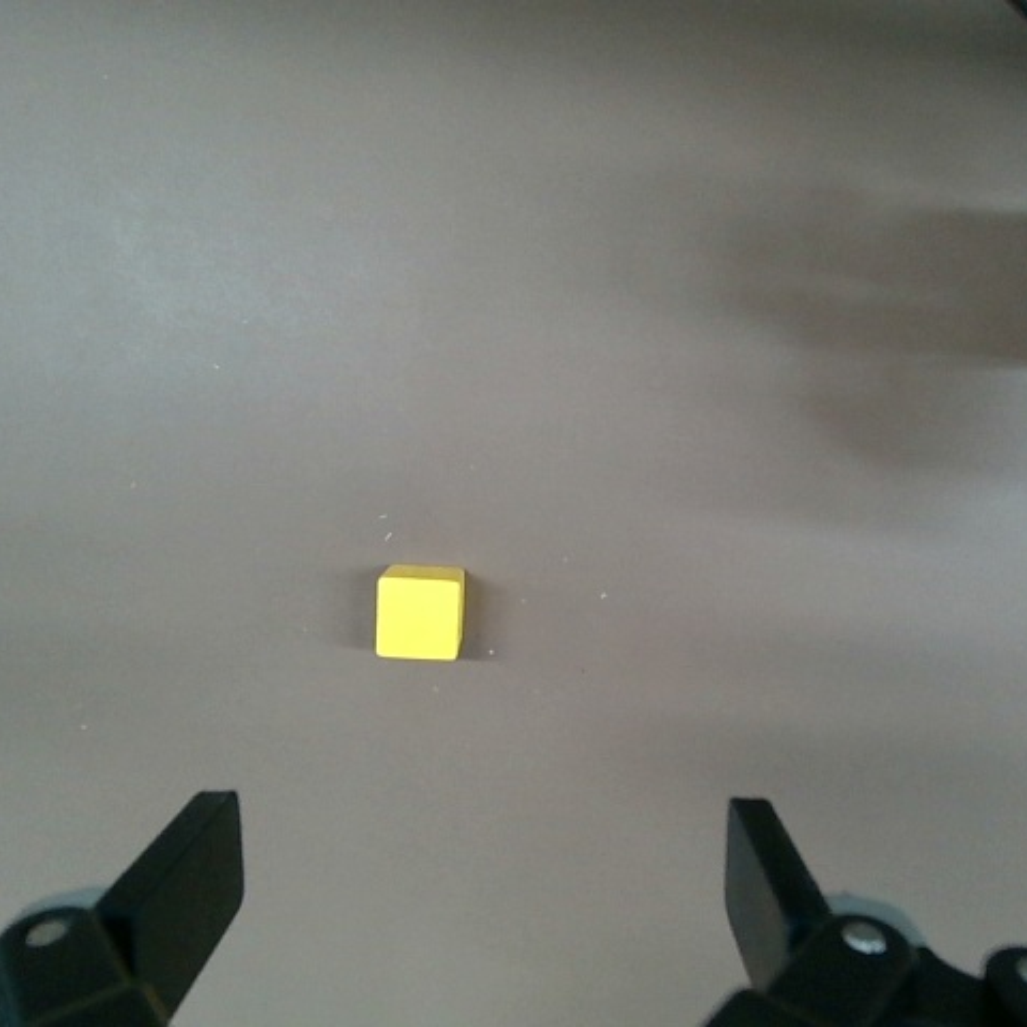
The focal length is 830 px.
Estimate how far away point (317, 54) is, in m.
0.509
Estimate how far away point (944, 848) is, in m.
0.566
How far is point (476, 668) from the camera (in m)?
0.551
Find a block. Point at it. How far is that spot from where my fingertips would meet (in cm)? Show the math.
Where the fingertips would meet: pixel (492, 818), depth ≈ 16.4 cm
Block: pixel (420, 617), depth ≈ 48.8 cm
Ahead = object depth − fingertip depth = 48.8 − 16.4 = 32.4 cm
Right of the fingertips ≈ -6.4 cm
Down from the fingertips ≈ -0.1 cm
Straight-line distance = √(ahead² + right² + down²) = √(32.4² + (-6.4)² + (-0.1)²) = 33.0 cm
